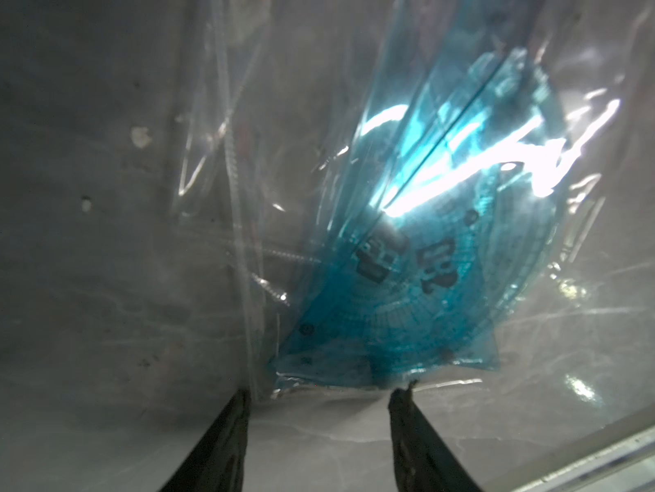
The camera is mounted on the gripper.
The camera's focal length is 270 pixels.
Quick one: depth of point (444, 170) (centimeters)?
~6.8 centimeters.

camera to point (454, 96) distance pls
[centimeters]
~6.2 centimeters.

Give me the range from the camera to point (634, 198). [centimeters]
~7.7 centimeters.

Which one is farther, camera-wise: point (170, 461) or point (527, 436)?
Point (527, 436).

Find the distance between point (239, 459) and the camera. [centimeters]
~8.2 centimeters.

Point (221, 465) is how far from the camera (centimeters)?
~6.7 centimeters.

